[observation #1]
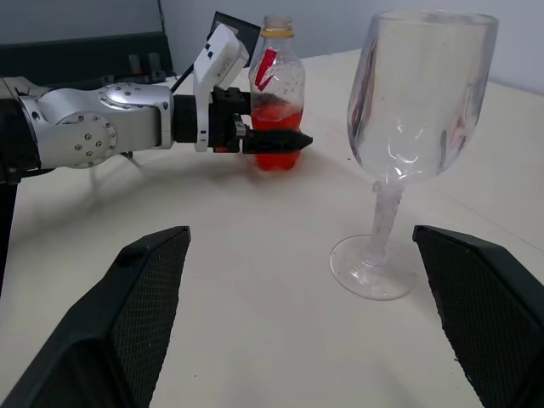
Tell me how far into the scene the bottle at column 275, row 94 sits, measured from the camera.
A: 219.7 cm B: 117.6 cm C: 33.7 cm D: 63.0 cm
C: 33.7 cm
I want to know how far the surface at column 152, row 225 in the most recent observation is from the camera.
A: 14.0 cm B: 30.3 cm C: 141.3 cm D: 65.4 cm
B: 30.3 cm
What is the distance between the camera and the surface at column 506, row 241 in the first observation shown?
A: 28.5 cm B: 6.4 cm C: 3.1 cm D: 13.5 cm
A: 28.5 cm
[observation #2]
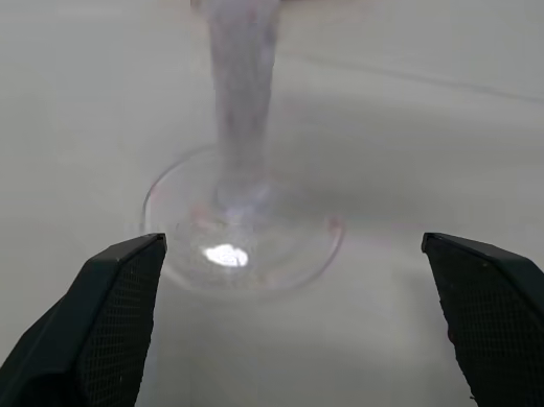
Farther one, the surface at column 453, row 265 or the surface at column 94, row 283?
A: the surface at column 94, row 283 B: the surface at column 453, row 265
B: the surface at column 453, row 265
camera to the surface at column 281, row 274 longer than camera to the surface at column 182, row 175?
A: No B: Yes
A: No
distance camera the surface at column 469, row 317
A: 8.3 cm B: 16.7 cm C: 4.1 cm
A: 8.3 cm
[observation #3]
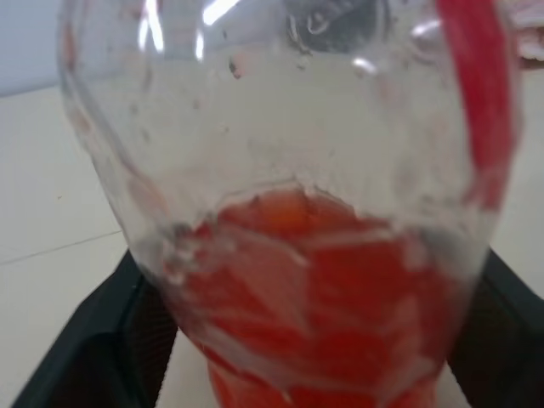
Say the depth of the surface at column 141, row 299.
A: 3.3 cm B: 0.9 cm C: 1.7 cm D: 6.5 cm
D: 6.5 cm
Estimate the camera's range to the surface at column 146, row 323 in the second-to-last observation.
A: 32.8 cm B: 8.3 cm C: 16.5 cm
B: 8.3 cm
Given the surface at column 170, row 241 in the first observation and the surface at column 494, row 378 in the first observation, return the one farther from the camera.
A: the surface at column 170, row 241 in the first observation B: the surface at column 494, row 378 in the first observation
A: the surface at column 170, row 241 in the first observation
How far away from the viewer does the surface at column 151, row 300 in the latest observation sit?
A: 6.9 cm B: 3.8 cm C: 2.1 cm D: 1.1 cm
A: 6.9 cm
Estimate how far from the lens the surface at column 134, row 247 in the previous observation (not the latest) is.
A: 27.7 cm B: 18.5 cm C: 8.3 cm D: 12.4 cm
C: 8.3 cm
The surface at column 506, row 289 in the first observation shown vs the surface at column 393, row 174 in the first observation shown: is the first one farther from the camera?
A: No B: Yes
A: No
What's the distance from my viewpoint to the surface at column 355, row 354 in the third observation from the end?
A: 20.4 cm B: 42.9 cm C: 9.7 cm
A: 20.4 cm
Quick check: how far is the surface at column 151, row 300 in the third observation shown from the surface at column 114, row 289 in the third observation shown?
0.8 cm.
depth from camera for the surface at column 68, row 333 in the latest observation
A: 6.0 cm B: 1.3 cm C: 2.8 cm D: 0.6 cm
A: 6.0 cm
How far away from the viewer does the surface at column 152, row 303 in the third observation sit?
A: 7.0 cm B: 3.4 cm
A: 7.0 cm
